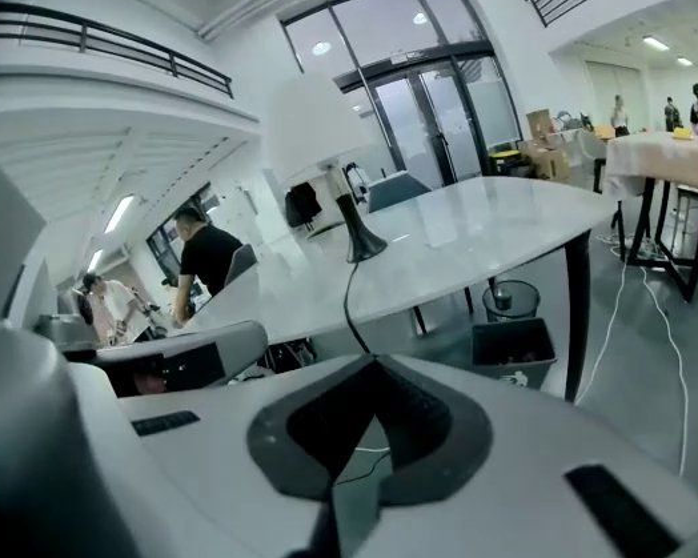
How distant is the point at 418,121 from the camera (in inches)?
103.16

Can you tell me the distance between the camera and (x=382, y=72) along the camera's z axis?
2296mm

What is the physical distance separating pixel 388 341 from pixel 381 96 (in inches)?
142.77

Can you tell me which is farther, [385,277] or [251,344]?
[385,277]

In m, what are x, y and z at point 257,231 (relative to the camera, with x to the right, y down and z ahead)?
(-1.582, -0.795, 3.309)

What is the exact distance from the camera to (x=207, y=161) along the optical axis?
10.346 feet

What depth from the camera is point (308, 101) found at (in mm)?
266

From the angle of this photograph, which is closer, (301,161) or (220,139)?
(301,161)

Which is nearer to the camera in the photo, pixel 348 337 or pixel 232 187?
pixel 348 337

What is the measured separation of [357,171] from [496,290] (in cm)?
260.5

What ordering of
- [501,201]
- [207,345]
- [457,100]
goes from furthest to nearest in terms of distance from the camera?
[457,100], [501,201], [207,345]

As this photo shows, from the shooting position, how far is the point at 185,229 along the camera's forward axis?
1.199 m

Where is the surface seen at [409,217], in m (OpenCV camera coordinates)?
(0.176, -0.179, 0.554)

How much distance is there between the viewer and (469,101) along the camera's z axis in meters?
2.277

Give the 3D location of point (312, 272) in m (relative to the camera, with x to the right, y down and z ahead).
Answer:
(-0.091, -0.016, 0.502)

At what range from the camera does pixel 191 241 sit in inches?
46.14

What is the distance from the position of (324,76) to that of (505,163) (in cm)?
368.2

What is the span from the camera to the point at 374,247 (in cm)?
41.8

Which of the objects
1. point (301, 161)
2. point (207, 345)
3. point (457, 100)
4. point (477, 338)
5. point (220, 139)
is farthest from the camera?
point (220, 139)

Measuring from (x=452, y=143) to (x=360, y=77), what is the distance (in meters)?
1.927

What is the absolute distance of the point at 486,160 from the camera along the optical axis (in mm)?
2705

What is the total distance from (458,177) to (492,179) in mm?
3118

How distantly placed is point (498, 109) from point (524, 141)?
30.10 inches
